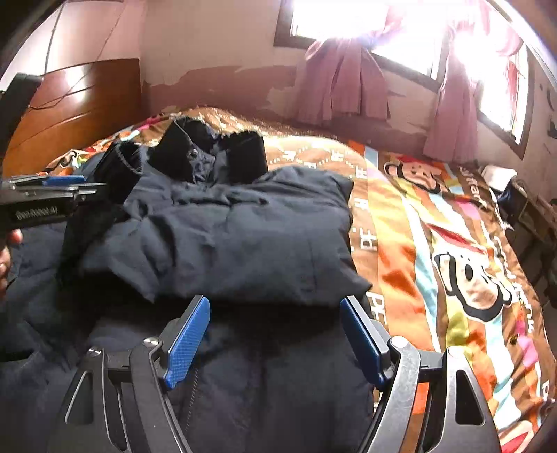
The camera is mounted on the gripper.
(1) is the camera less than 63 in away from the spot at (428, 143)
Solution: Yep.
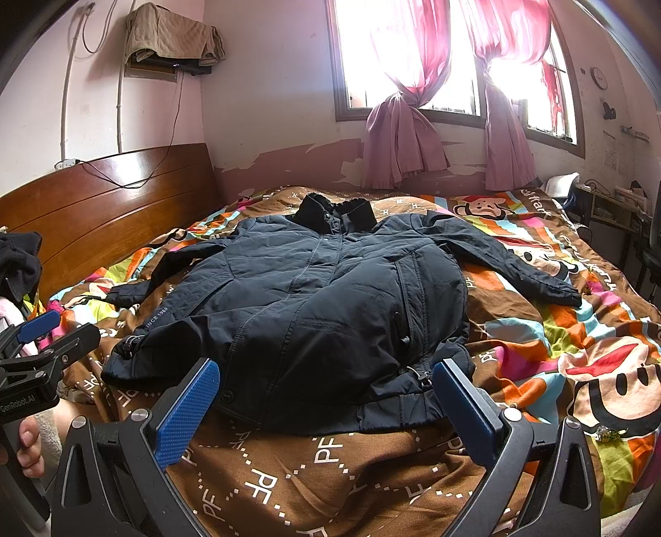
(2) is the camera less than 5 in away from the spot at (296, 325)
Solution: Nope.
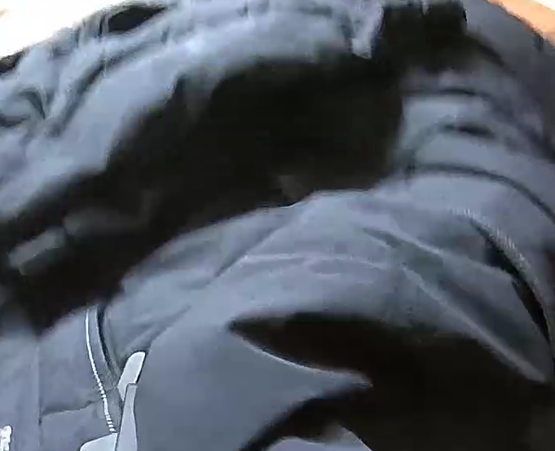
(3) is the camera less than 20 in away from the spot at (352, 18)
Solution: Yep.
